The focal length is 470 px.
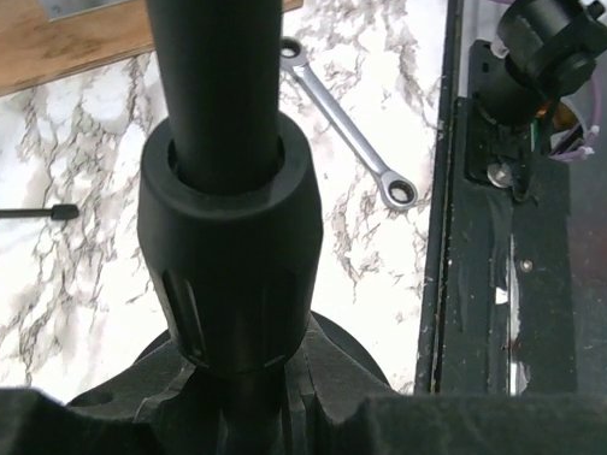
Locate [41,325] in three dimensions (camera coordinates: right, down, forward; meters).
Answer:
(-0.205, 0.076, 0.352)

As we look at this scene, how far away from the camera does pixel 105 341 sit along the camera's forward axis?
356 mm

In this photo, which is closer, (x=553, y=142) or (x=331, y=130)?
(x=331, y=130)

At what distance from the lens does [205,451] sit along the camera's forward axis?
10.6cm

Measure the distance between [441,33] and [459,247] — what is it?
284mm

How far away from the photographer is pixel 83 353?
0.35m

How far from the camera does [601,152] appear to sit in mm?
544

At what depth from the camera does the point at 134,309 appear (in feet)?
1.22

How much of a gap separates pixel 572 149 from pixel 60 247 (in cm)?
52.9

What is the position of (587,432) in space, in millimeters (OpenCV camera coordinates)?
(19, 14, 32)

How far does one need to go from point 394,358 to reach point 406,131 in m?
0.24

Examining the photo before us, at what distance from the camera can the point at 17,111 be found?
43.1 centimetres

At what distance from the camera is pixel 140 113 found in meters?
0.46

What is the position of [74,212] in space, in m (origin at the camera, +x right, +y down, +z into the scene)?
(-0.195, -0.013, 0.391)

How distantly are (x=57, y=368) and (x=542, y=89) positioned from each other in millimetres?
477

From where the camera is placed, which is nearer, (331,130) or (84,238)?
(84,238)

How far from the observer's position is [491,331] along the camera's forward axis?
424mm

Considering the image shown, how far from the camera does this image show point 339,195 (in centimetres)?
45.6

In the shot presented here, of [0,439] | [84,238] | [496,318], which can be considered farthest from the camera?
[496,318]

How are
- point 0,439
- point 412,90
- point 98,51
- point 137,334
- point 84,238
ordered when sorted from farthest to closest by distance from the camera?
point 412,90 > point 98,51 > point 84,238 > point 137,334 > point 0,439

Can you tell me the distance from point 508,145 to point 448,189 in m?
0.09

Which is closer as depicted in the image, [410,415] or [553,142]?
[410,415]

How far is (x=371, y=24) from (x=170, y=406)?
0.57 metres
